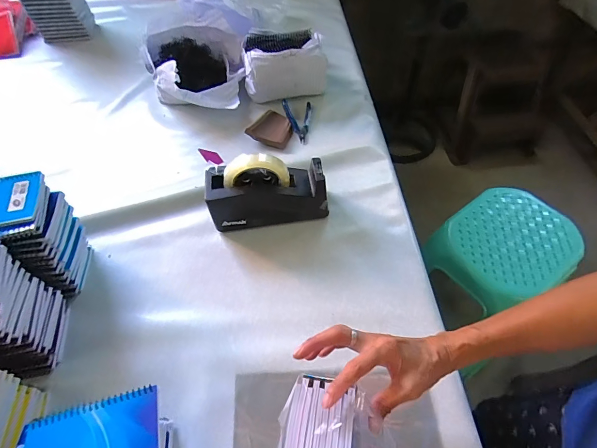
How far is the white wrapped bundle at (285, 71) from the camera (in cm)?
79.9
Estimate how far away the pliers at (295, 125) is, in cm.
76.8
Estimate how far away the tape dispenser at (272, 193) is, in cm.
58.5
